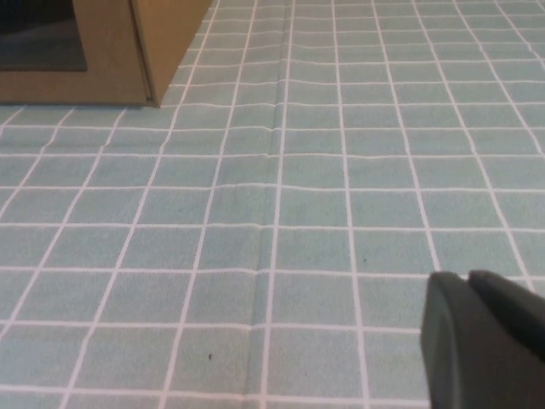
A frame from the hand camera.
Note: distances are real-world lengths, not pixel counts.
A straight line from the point at (388,382) to the point at (412,192) would be fifteen centimetres long.
The z-distance from the camera to the point at (70,190) is thirty-seven centimetres.
Going straight from the point at (237,377) to the point at (505,302) covers eighteen centimetres.
The camera is separated from the point at (505,302) by ten centimetres.
Measured point to point, the point at (17,296) and the point at (70,190) are ten centimetres apart.
The distance from the camera to the point at (17,296) exceeds that to the point at (388,382) by five centimetres.
